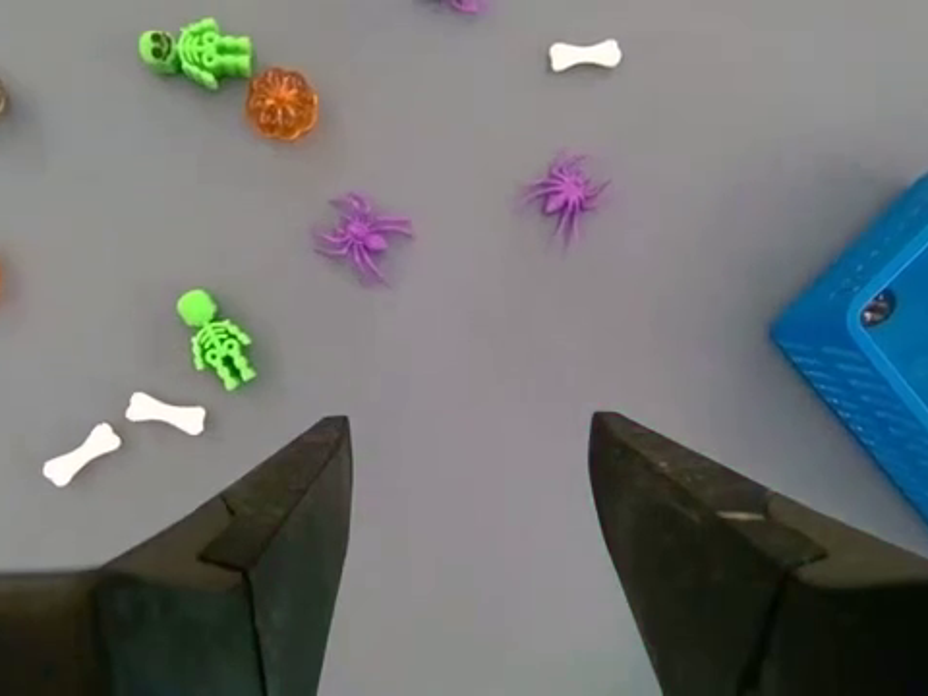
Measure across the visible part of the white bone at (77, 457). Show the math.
Actual size ≈ 2.6 cm
Edges: (48, 478), (115, 431)
Apparent size = √((115 − 48)² + (478 − 431)²) = 82 px
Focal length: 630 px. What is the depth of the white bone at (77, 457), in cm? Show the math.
Depth = focal length × actual size / apparent size = 630 × 2.6 / 82 = 20.0 cm
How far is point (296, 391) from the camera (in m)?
0.215
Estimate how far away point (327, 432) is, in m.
0.098
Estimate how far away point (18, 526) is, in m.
0.204
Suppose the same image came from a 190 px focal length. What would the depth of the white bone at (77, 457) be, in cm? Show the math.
Depth = focal length × actual size / apparent size = 190 × 2.6 / 82 = 6.0 cm
